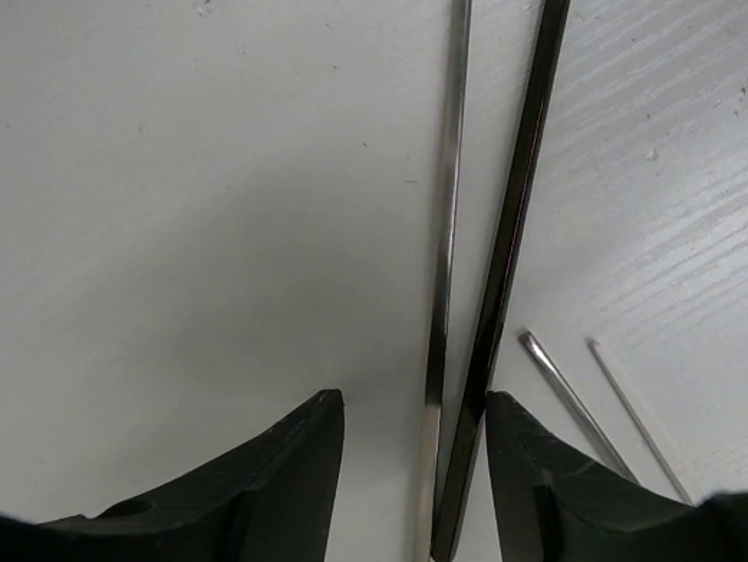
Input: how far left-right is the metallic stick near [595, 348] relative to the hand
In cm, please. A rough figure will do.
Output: right: 5 centimetres
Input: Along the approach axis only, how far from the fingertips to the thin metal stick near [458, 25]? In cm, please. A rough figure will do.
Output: 4 centimetres
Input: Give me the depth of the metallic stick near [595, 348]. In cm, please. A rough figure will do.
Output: 15 centimetres
